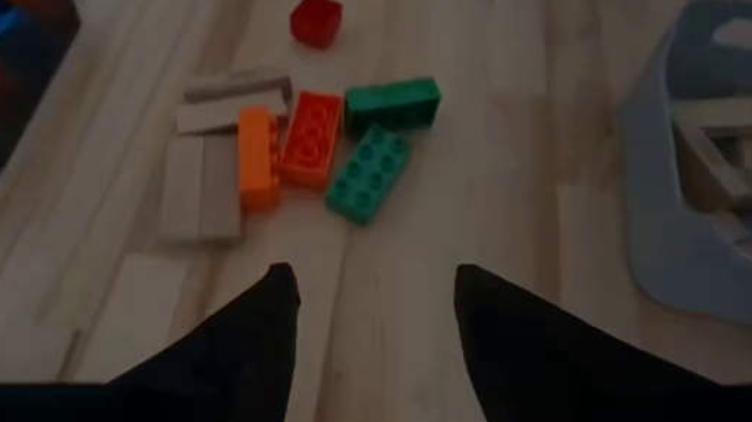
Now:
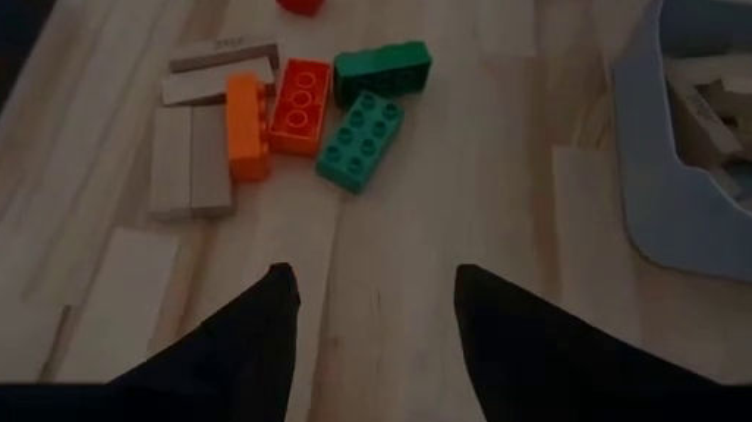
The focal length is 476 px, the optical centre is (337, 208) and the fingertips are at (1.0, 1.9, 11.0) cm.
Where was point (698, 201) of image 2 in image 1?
[703, 246]
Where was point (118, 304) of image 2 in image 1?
[126, 329]
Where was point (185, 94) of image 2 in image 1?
[199, 123]
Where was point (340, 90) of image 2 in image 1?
[351, 123]
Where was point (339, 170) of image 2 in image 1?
[347, 204]
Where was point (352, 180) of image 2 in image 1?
[359, 213]
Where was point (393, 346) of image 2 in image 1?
[396, 379]
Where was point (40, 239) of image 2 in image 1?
[53, 263]
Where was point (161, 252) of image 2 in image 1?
[171, 279]
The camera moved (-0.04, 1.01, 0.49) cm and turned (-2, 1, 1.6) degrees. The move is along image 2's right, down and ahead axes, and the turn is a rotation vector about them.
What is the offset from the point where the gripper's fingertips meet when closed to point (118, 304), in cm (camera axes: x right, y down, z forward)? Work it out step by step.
Same point in image 1: (126, 329)
Lens distortion: small, but the parallax is too slight for a reliable depth
Depth by eye ≈ 27.2 cm
Right of the camera = (x - centre x) · depth / focal length = (118 - 337) · 27.2 / 476 = -12.5 cm
Down from the camera = (y - centre y) · depth / focal length = (304 - 208) · 27.2 / 476 = 5.5 cm
Offset = (right, down, depth) - fingertips = (-12.5, 5.5, 27.2) - (1.0, 1.9, 11.0) = (-13.5, 3.6, 16.2) cm
Between the fingers? no
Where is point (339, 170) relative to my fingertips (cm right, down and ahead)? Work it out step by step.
Same point in image 1: (347, 204)
Lens distortion: small
Corrected for the turn = (347, 204) rotated by (2, -1, -1.6) degrees = (338, 187)
Parallax in y = 187 - 170 = 17 px
Pixels from centre = 187 - 208 = -21 px
Depth = (focal length · move down - pixels from centre · move ahead) / parallax = (476 · 1.01 - (-21) · 0.49) / 17 = (480.76 - (-10.29)) / 17 = 491.05 / 17 = 28.9 cm
Right of the camera = (x - centre x) · depth / focal length = (339 - 337) · 28.9 / 476 = 0.1 cm
Down from the camera = (y - centre y) · depth / focal length = (170 - 208) · 28.9 / 476 = -2.3 cm
Offset = (right, down, depth) - fingertips = (0.1, -2.3, 28.9) - (1.0, 1.9, 11.0) = (-0.9, -4.2, 17.9) cm
Between the fingers? no
